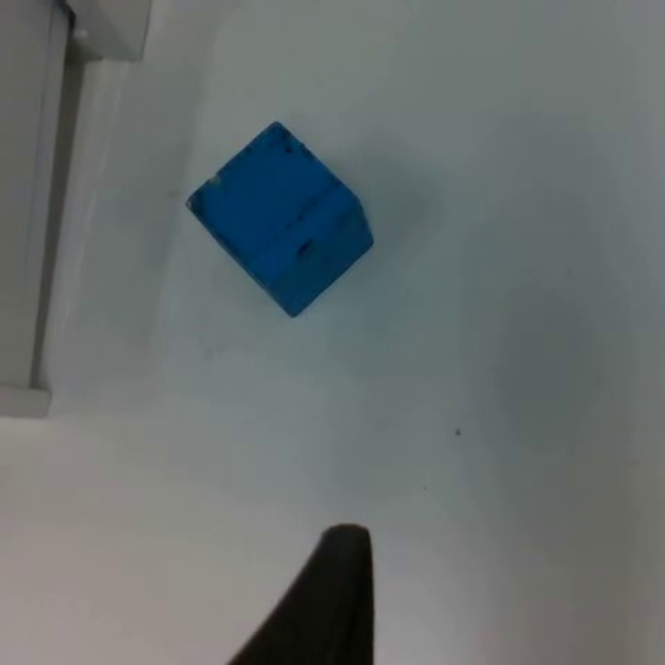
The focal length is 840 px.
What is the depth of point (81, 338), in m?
0.367
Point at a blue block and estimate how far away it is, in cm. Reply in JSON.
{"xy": [286, 218], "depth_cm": 32.3}
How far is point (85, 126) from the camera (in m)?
0.391
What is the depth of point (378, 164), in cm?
37.8
